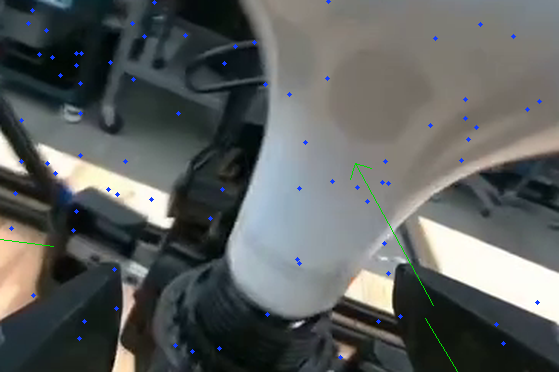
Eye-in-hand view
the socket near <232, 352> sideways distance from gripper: Left: 5 mm.
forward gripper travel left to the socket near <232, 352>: 12 mm.
